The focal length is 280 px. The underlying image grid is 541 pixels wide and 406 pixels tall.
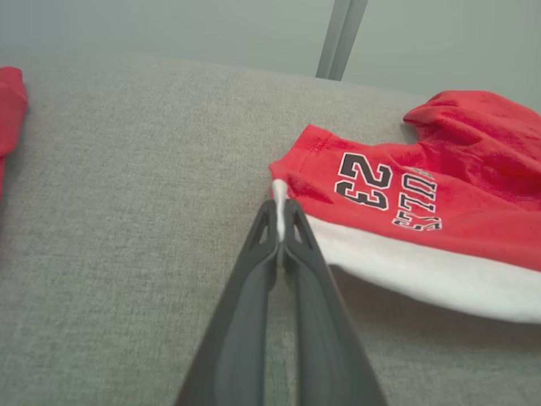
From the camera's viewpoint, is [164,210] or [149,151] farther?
[149,151]

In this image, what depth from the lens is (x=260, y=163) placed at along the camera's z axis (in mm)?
192

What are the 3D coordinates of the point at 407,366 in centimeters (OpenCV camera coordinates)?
(6.1, 7.3, 12.2)

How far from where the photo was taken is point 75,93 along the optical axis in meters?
0.22

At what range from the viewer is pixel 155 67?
28.1 centimetres

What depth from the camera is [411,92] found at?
2.218 feet

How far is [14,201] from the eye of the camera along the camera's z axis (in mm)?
143

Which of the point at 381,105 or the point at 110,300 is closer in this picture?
the point at 110,300

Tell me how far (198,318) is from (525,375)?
157 mm

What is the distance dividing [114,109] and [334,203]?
0.18 m

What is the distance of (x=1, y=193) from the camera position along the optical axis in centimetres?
14.5

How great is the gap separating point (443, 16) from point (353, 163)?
0.62 metres

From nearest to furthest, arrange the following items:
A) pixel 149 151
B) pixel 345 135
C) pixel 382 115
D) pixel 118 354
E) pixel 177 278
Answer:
pixel 118 354 < pixel 177 278 < pixel 149 151 < pixel 345 135 < pixel 382 115

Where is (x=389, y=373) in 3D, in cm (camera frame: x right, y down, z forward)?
(5.2, 7.4, 12.0)

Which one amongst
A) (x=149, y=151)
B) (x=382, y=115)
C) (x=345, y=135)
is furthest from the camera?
(x=382, y=115)

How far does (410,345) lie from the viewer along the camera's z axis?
0.420 feet

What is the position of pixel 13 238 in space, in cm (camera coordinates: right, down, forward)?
(-12.5, 1.7, 13.0)

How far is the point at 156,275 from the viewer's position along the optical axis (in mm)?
130

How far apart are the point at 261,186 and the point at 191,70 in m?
0.19

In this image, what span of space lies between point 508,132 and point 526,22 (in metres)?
0.64

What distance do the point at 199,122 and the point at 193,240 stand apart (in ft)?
0.36

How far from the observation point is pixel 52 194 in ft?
0.49

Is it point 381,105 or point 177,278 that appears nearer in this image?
point 177,278
